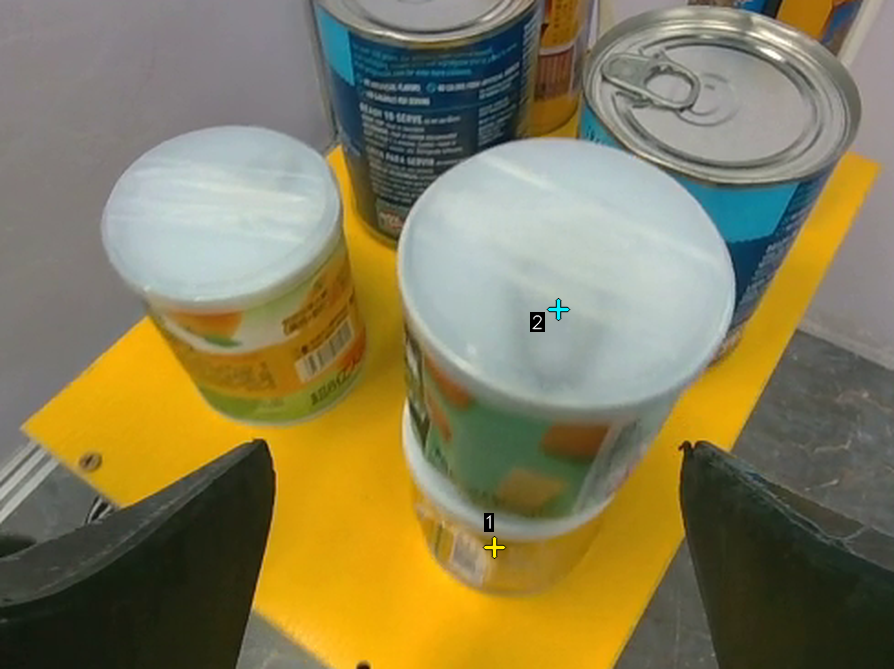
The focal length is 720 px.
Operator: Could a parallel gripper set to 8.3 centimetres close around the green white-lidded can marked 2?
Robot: Yes
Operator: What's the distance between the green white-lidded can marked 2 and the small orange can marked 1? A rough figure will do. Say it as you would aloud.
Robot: Nine centimetres
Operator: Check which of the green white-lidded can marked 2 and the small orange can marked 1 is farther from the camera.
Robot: The small orange can
